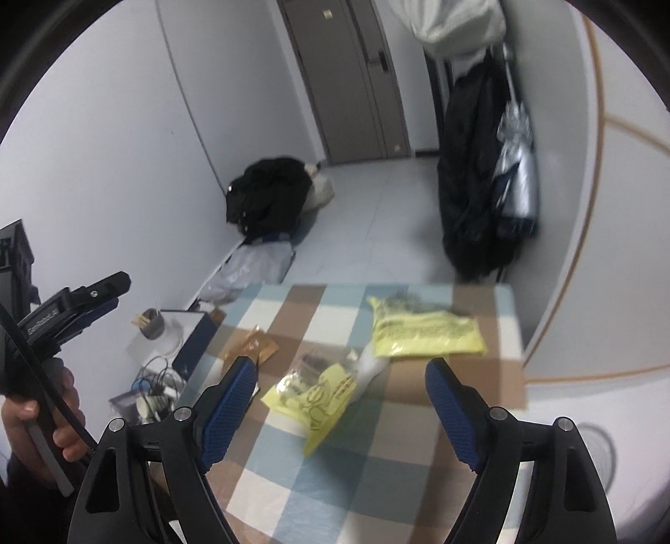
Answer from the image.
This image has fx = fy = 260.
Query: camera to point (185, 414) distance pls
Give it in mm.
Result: That's 69 mm.
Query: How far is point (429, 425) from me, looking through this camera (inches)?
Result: It's 8.9 in away.
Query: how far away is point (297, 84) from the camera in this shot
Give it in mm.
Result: Approximately 1858 mm.
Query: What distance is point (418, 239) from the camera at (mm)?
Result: Close to 1196 mm.
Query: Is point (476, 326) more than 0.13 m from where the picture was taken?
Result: yep
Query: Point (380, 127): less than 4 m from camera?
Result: yep
